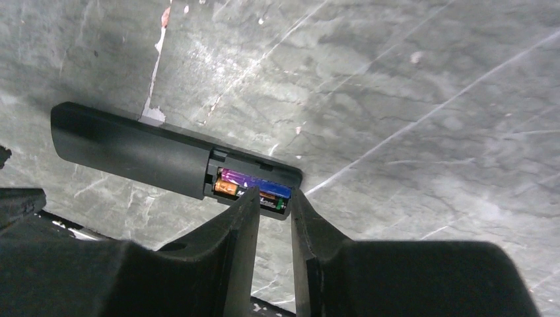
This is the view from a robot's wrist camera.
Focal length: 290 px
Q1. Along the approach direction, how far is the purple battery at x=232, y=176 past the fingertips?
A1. 19 mm

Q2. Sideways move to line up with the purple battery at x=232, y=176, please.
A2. left by 26 mm

